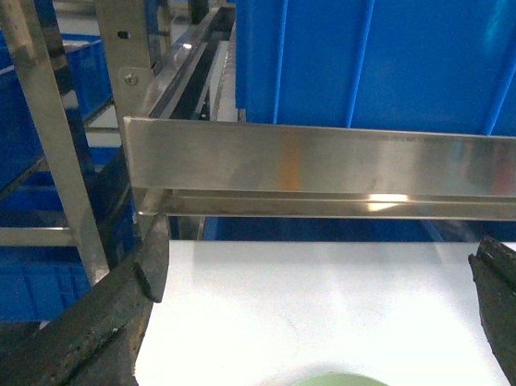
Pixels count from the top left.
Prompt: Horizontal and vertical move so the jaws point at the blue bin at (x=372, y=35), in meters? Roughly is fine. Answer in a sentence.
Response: Getting the TCP in line with the blue bin at (x=372, y=35) takes 0.06 m right and 0.01 m up.

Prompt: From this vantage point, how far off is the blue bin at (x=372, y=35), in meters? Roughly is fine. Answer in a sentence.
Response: In this image, the depth of the blue bin at (x=372, y=35) is roughly 0.30 m.

